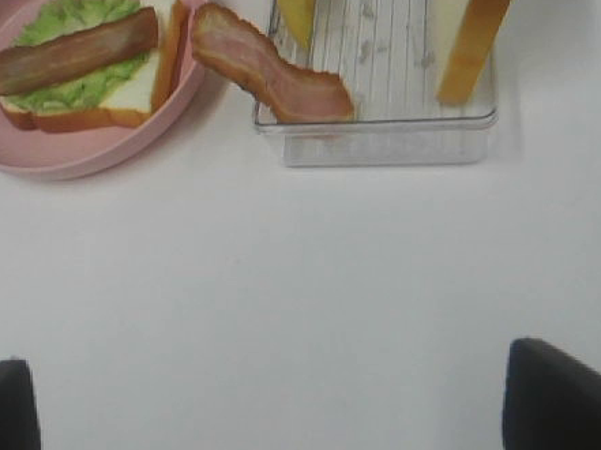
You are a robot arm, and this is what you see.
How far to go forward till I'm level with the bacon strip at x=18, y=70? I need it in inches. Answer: 14.8 in
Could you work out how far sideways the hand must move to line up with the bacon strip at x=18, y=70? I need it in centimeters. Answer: 15.6 cm to the left
